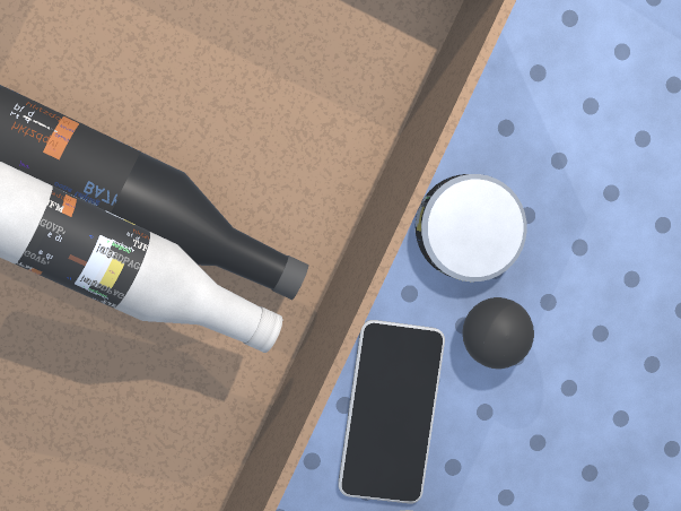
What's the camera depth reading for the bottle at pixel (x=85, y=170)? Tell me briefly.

95.0 cm or so.

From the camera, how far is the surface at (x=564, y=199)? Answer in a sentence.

The surface at (x=564, y=199) sits about 108.0 cm away.

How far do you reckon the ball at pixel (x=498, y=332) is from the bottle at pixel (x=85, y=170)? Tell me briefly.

33.7 cm

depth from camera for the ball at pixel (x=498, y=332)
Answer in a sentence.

That's 102.1 cm.

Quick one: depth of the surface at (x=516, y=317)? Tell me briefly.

Close to 102.7 cm.

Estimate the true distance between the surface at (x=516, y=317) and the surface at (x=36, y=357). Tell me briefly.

Close to 37.4 cm.

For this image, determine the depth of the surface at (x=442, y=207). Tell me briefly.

103.1 cm.

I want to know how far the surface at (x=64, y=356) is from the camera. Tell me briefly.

Depth: 102.9 cm.

